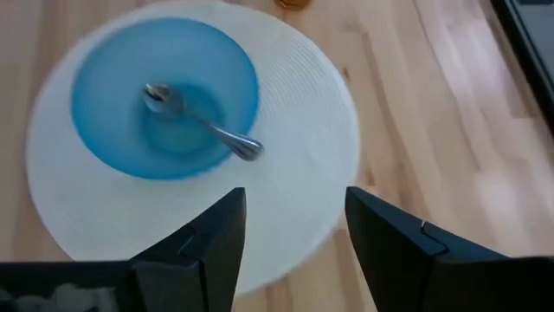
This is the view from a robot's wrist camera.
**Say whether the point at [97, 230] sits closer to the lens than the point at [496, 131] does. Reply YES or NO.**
YES

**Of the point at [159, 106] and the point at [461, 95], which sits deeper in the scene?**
point at [461, 95]

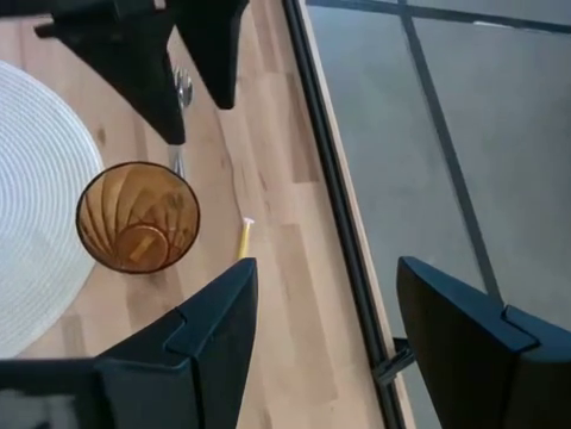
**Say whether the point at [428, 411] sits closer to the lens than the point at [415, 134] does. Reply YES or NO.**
YES

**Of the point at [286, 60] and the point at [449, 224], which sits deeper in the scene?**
point at [449, 224]

